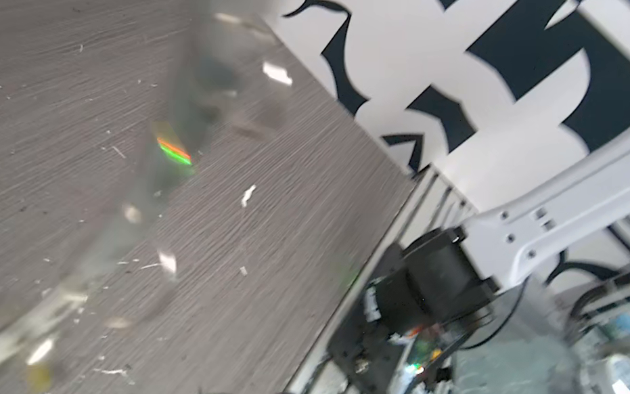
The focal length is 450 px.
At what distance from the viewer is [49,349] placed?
12.63 inches

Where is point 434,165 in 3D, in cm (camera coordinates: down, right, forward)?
(-5.2, 19.3, 79.0)

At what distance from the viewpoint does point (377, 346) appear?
0.496m

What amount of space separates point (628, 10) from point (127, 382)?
0.671 m

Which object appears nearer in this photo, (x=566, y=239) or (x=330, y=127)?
(x=566, y=239)

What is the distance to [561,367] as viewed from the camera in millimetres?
690

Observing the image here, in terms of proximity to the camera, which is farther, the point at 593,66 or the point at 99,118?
the point at 593,66

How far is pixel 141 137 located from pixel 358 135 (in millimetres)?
357

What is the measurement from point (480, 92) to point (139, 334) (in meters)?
0.573

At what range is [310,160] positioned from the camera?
617 mm

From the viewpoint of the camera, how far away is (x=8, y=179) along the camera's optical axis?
0.358 m

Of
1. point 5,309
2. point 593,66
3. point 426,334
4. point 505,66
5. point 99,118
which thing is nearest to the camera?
point 5,309

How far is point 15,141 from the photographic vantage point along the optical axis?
0.377m

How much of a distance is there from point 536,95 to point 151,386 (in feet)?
1.994

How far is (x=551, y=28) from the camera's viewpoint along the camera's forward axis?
636 millimetres

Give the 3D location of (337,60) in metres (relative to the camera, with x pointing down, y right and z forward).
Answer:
(-0.221, 0.035, 0.779)

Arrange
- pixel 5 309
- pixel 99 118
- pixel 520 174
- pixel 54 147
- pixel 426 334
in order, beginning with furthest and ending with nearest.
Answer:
pixel 520 174 → pixel 426 334 → pixel 99 118 → pixel 54 147 → pixel 5 309

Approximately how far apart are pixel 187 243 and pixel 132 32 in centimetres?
27.9

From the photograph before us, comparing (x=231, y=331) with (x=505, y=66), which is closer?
(x=231, y=331)

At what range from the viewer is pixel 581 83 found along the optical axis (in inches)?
25.63

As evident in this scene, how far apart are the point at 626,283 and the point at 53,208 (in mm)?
748

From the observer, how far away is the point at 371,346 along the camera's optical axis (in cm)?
49.3

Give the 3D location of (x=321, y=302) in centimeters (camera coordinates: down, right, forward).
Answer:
(10.4, 0.3, 50.2)
